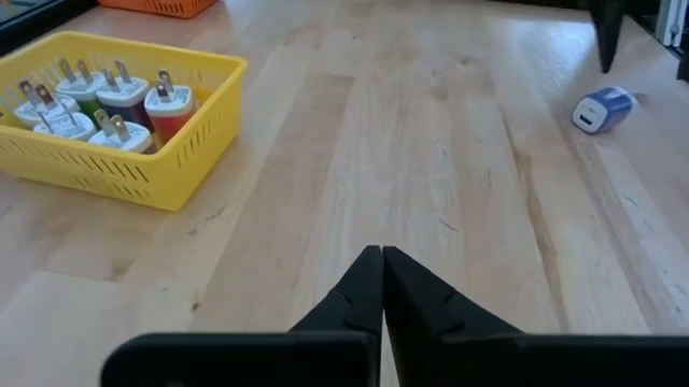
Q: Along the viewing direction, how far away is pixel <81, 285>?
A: 18.3 cm from the camera.
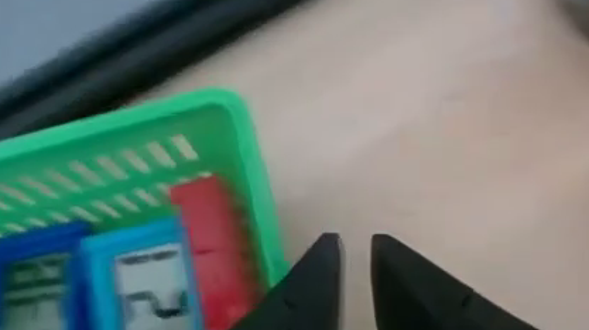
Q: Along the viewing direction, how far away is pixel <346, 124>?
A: 16.9 cm from the camera.
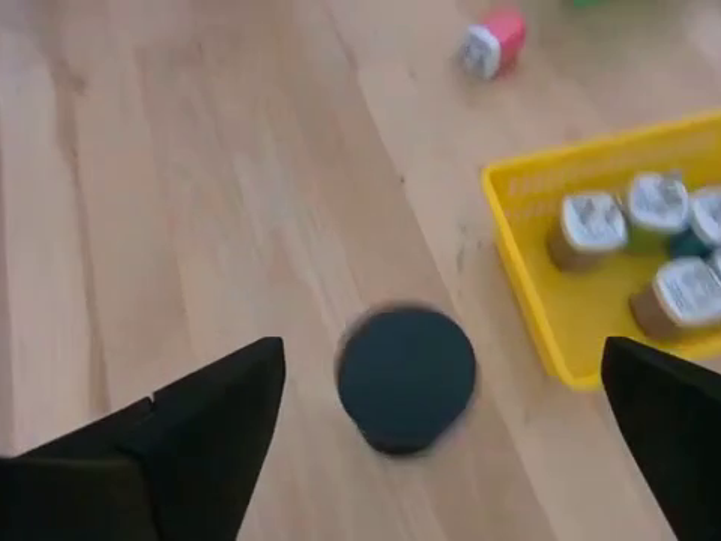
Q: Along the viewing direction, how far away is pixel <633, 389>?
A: 9.1 cm from the camera.
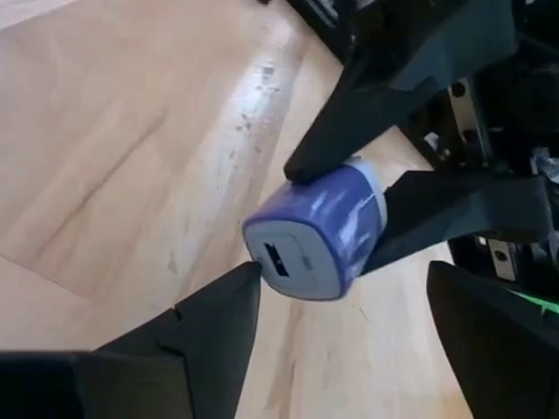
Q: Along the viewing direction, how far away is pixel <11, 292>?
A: 12.2 cm from the camera.
